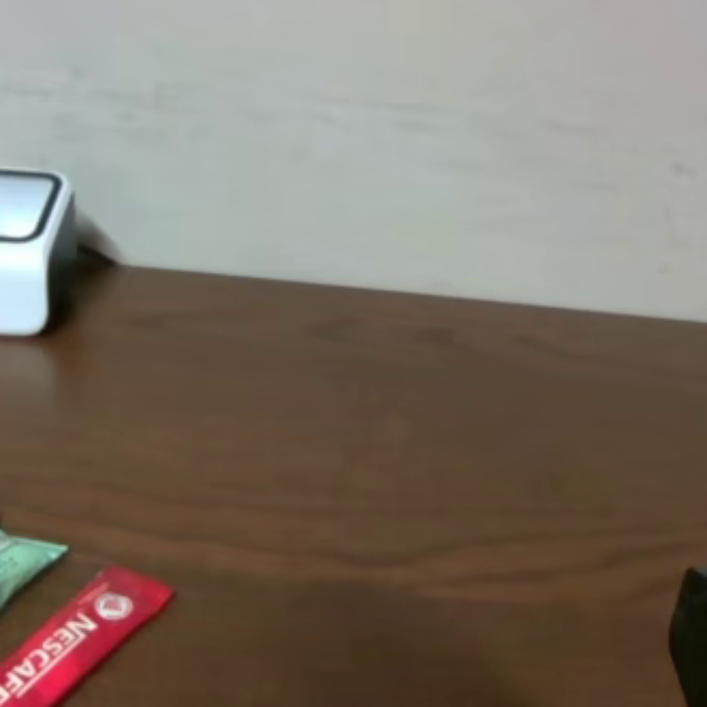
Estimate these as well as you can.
Input: On which side of the gripper does the red packet appear in the picture, right or left? Return JSON.
Output: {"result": "left"}
Input: Hey, if I want the gripper to keep clear of the red packet, should it head down or up in the picture? Return JSON.
Output: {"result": "up"}
